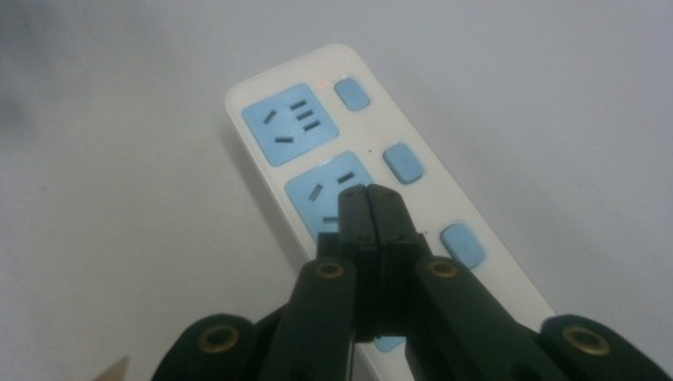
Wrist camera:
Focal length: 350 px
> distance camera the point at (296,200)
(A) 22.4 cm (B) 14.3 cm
B
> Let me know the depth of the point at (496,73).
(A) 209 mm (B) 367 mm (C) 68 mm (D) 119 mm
A
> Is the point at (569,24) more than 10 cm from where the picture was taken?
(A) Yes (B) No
A
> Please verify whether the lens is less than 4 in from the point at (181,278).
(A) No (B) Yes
A
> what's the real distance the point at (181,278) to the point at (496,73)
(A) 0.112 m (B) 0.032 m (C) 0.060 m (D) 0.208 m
D
